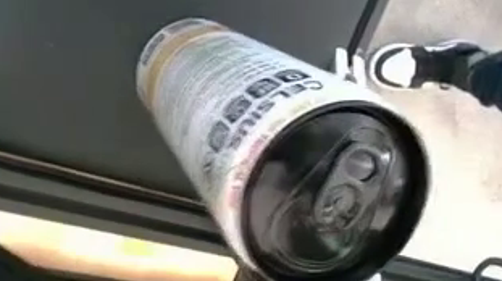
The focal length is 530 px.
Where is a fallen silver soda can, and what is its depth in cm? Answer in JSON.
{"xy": [278, 162], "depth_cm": 12.3}
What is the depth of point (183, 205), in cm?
29.4
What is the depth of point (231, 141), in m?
0.129
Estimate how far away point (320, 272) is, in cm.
13.8
